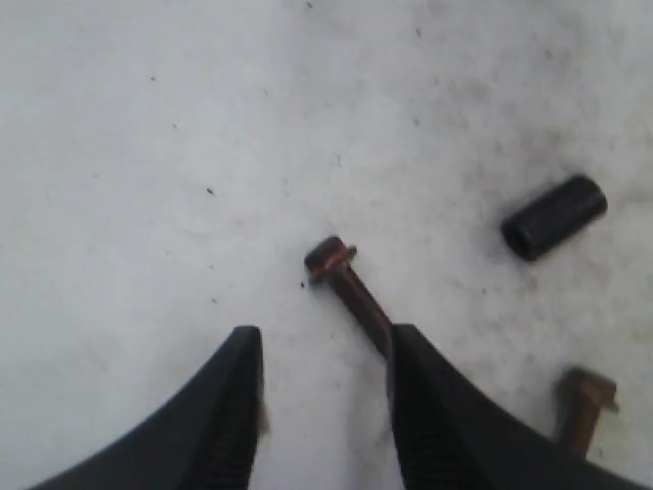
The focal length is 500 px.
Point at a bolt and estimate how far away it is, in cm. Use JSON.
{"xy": [588, 392], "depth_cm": 18.8}
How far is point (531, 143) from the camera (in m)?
0.195
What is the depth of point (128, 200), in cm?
17.1
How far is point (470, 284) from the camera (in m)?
0.186
